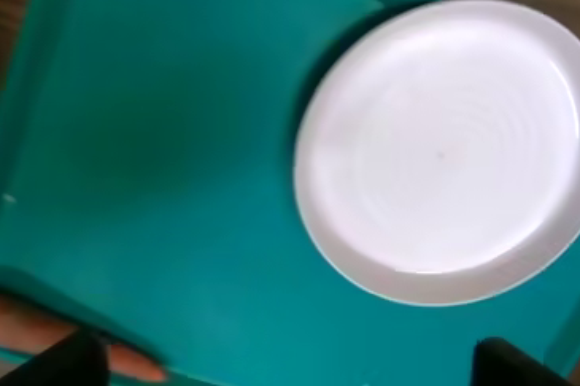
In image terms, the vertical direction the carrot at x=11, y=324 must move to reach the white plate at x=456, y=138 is up.
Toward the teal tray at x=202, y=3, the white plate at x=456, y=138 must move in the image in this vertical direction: up.
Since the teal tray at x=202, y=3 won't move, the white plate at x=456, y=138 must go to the left in the image to meet it.
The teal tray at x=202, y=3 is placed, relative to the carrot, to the right in this shot.
